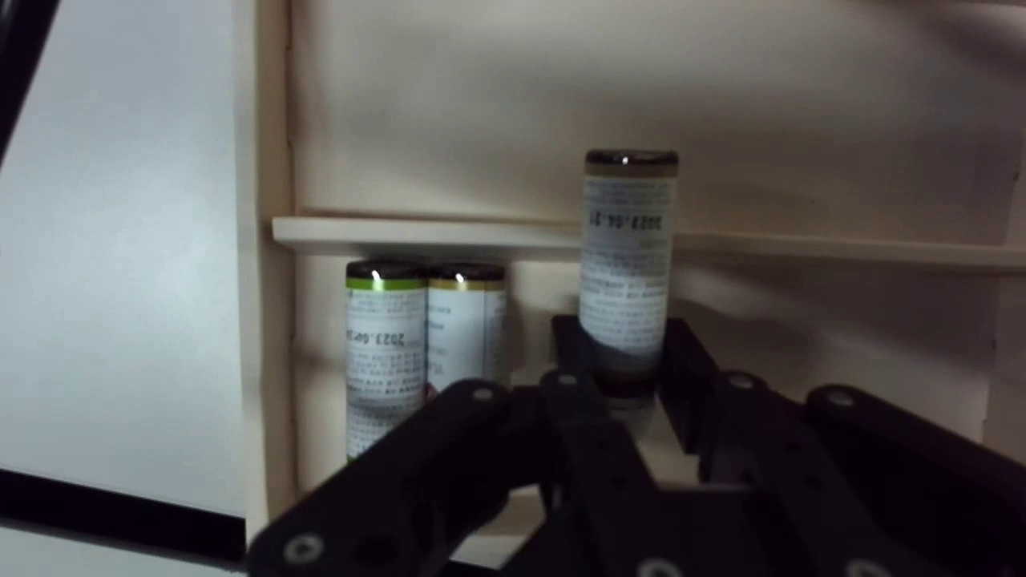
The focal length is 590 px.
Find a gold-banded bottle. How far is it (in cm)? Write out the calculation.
Location: (466, 336)
Edges: (427, 327), (504, 327)
Apparent span = 504 − 427 = 77 px
Physical span ≈ 2.2 cm
Depth = focal length × physical span / apparent span = 590 × 2.2 / 77 = 16.9 cm
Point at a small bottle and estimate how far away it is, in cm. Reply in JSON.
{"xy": [628, 264], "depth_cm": 15.0}
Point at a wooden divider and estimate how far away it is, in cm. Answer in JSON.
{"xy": [417, 233], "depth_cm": 16.1}
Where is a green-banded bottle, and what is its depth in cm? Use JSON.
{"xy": [386, 361], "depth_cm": 16.4}
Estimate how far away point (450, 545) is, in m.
0.11
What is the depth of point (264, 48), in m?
0.16
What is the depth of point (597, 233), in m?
0.15
